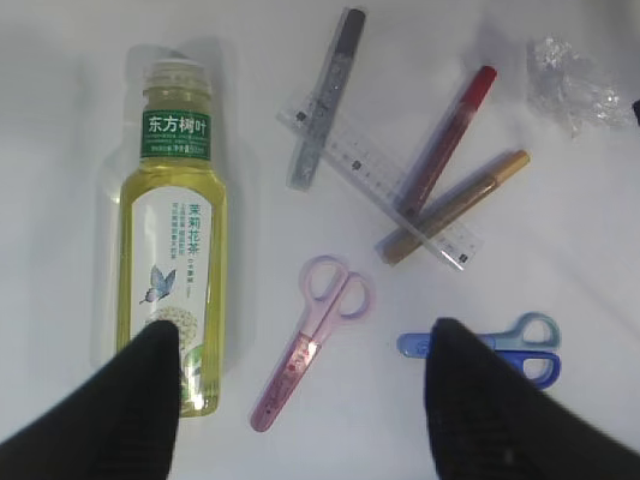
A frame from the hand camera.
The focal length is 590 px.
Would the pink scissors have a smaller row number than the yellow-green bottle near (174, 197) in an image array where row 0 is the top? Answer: No
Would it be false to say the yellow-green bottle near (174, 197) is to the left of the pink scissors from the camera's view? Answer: No
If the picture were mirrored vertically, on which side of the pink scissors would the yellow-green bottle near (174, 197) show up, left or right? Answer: Left
